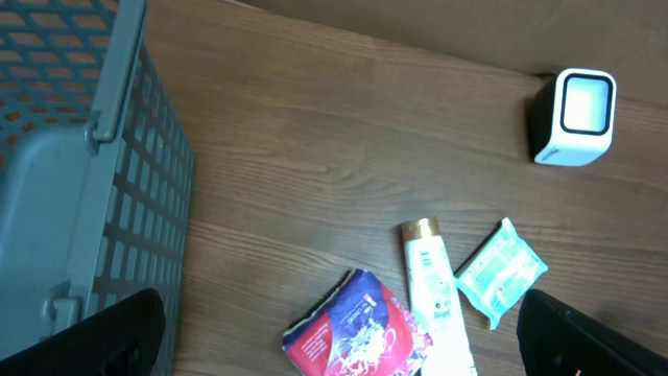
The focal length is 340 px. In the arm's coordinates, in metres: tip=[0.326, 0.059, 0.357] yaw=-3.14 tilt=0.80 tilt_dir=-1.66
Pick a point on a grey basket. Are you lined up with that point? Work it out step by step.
Grey basket: at (96, 153)
Going straight down, the gripper lands at: (308, 307)
Gap right in the picture: about -0.134 m
Gap up in the picture: about 0.085 m
Picture right, in the arm's axes = (cos(yaw), sin(yaw)) = (cos(-3.14), sin(-3.14)) = (-1.000, -0.002)
Picture up, in the arm's axes = (-sin(yaw), cos(yaw)) = (0.002, -1.000)
Move = gap right * picture right + gap up * picture up = -0.134 * (-1.000, -0.002) + 0.085 * (0.002, -1.000) = (0.134, -0.085) m
Target = tip + move = (0.326, 0.059) + (0.134, -0.085) = (0.460, -0.026) m
Distance to move = sqrt(0.134^2 + (-0.085)^2) = 0.159 m
Lined up (within 0.02 m)? 0.159 >= 0.02, so no
